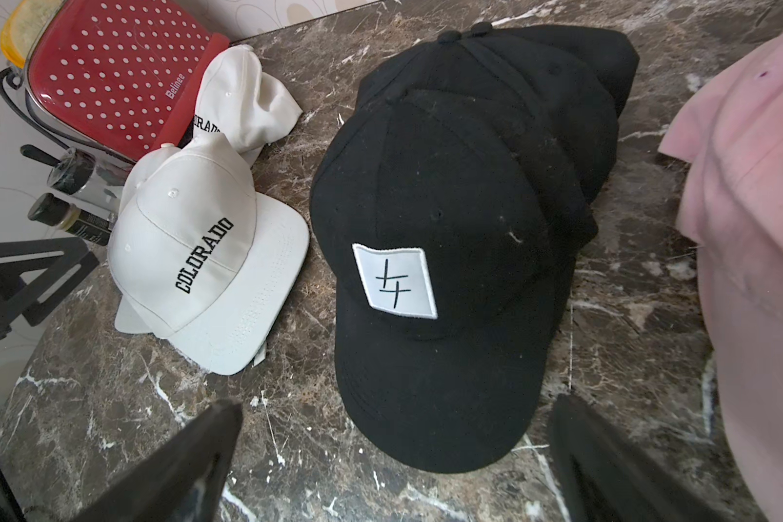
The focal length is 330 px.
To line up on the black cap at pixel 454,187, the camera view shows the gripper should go up.
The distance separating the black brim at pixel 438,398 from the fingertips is 131 millimeters.
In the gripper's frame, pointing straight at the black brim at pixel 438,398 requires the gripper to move down.
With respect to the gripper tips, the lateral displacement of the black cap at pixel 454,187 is 29 millimeters right.
